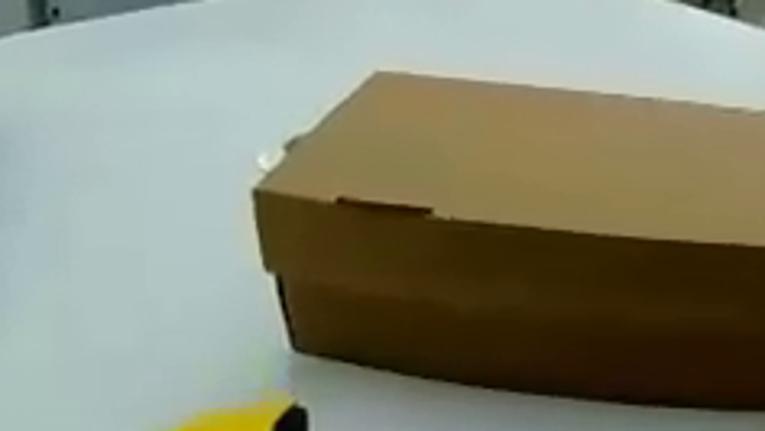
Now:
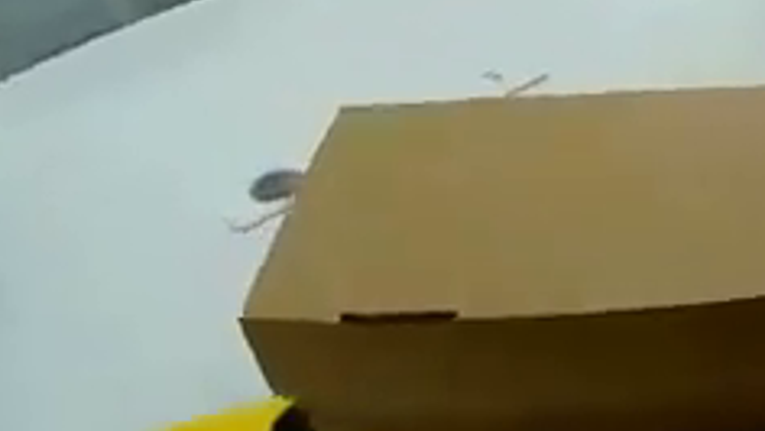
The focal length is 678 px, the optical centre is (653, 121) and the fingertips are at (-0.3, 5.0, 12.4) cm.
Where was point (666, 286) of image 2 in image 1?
[617, 224]
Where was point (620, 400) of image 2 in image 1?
[568, 332]
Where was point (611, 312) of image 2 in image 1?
[571, 233]
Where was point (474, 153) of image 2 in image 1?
[483, 113]
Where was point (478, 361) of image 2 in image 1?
[449, 264]
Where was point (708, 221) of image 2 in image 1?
[666, 187]
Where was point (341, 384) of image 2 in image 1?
[328, 265]
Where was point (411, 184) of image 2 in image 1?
[422, 125]
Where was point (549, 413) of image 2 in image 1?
[503, 333]
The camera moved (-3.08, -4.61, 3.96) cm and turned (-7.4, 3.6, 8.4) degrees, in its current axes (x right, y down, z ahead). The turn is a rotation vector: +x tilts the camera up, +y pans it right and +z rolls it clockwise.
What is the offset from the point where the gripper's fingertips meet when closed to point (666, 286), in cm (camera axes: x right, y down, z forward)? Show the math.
Same point in image 1: (617, 224)
Lens distortion: small
Without the rotation = (617, 224) rotated by (7.4, -3.6, -8.4) degrees = (584, 143)
Shift in y = 143 - 286 = -143 px
Pixels from centre = 143 - 121 = 22 px
Depth = (focal length × move down - pixels from centre × move ahead) / shift = (678 × (-4.61) - 22 × 3.96) / (-143) = (-3125.58 - 87.12) / (-143) = -3212.7 / (-143) = 22.5 cm
Right of the camera = (x - centre x) × depth / focal length = (666 - 653) × 22.5 / 678 = 0.4 cm
Down from the camera = (y - centre y) × depth / focal length = (286 - 121) × 22.5 / 678 = 5.5 cm
From the fingertips = (right, down, depth) - fingertips = (0.4, 5.5, 22.5) - (-0.3, 5.0, 12.4) = (0.7, 0.5, 10.1) cm
Would closing now pinch that exact spot? no
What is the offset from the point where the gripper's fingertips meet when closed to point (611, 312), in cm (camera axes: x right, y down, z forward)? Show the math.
Same point in image 1: (571, 233)
Lens distortion: small
Without the rotation = (571, 233) rotated by (7.4, -3.6, -8.4) degrees = (540, 159)
Shift in y = 159 - 312 = -153 px
Pixels from centre = 159 - 121 = 38 px
Depth = (focal length × move down - pixels from centre × move ahead) / shift = (678 × (-4.61) - 38 × 3.96) / (-153) = (-3125.58 - 150.48) / (-153) = -3276.06 / (-153) = 21.4 cm
Right of the camera ≈ -1.4 cm
Down from the camera ≈ 6.2 cm
From the fingertips = (right, down, depth) - fingertips = (-1.4, 6.2, 21.4) - (-0.3, 5.0, 12.4) = (-1.1, 1.2, 9.0) cm
Would closing now pinch that exact spot? no
